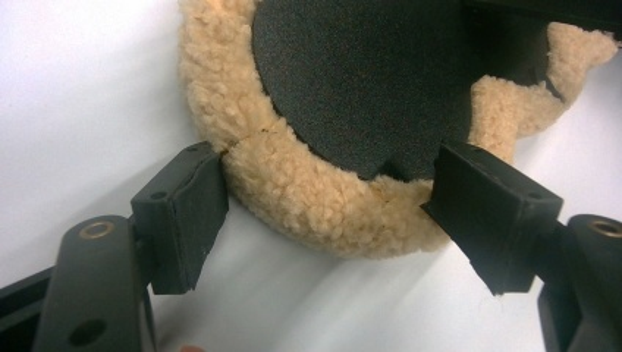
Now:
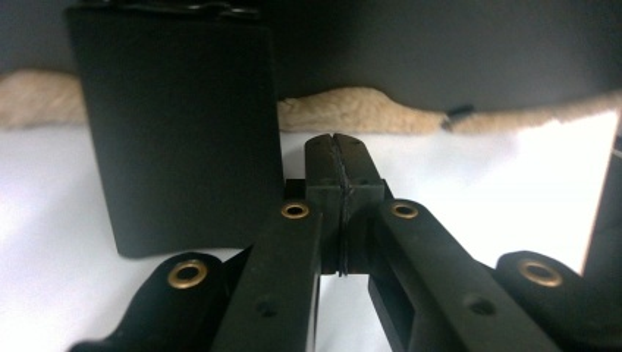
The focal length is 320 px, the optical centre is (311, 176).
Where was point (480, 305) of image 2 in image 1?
on the gripper
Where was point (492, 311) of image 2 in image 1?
on the gripper
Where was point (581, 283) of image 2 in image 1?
on the gripper
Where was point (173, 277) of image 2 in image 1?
on the gripper
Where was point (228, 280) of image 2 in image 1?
on the gripper
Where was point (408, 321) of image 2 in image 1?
on the gripper
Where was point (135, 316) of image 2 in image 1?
on the gripper
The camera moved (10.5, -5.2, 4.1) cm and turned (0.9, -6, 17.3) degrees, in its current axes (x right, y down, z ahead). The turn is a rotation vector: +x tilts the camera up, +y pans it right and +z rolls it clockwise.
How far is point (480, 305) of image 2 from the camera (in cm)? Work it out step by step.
Same point in image 1: it moves with the camera, so can't triangulate
Depth by eye ~ 5.4 cm
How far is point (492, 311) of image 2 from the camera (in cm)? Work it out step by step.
Same point in image 1: it moves with the camera, so can't triangulate
Depth by eye ~ 5.2 cm
